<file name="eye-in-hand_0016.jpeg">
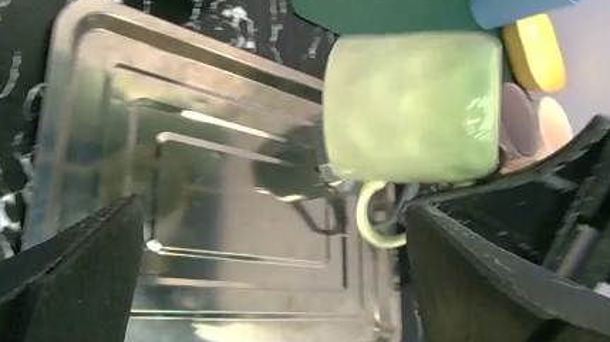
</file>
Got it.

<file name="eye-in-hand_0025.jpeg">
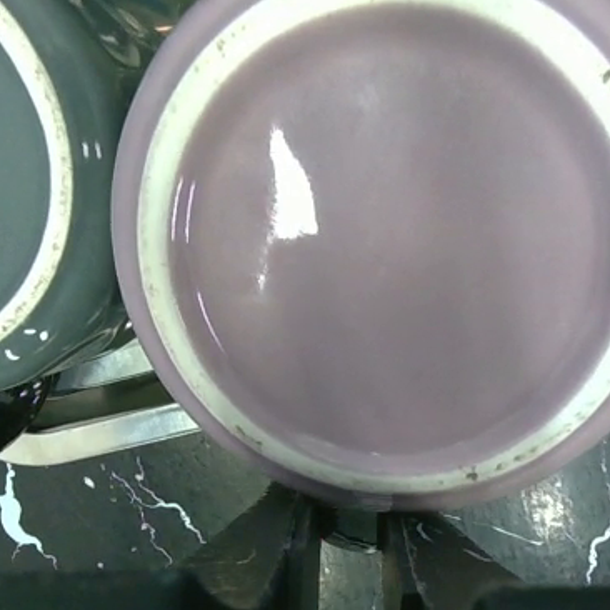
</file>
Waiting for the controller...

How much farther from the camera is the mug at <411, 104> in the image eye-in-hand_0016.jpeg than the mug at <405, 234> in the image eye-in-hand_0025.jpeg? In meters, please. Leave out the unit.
0.200

